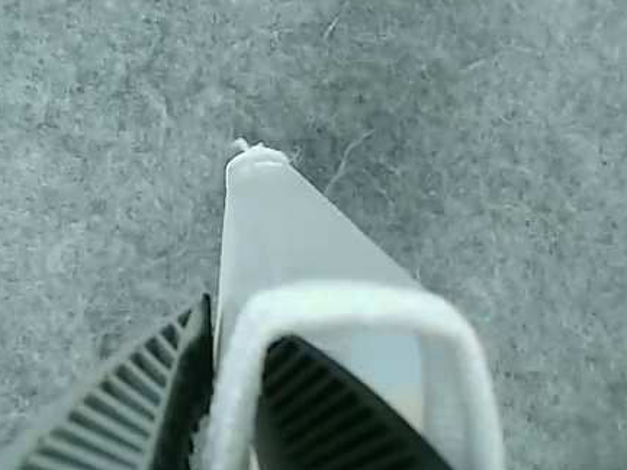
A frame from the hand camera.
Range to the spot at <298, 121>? Around 28.6 cm
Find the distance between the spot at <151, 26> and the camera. Around 26.9 cm
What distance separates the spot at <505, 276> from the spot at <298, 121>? Around 12.3 cm
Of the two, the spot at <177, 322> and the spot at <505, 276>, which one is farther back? The spot at <505, 276>
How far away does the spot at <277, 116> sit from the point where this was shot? Around 28.4 cm
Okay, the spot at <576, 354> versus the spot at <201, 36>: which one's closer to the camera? The spot at <201, 36>
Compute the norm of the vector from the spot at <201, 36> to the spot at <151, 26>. Around 2.0 cm
